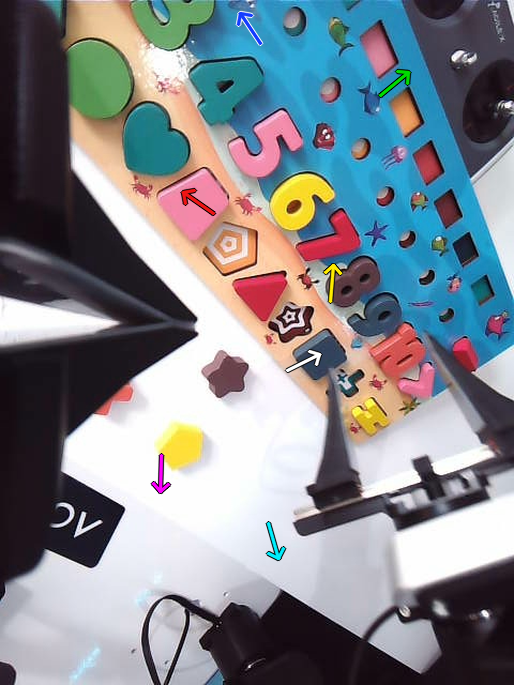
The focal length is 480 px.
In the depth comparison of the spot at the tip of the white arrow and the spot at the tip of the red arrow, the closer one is the spot at the tip of the red arrow.
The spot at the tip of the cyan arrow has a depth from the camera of 51 cm.
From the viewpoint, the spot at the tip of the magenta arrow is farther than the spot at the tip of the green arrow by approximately 11 cm.
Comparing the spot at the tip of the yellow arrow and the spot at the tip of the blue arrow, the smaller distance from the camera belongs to the spot at the tip of the blue arrow.
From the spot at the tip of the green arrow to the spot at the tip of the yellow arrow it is 13 cm.
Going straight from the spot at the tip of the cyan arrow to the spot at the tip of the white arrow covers 24 cm.
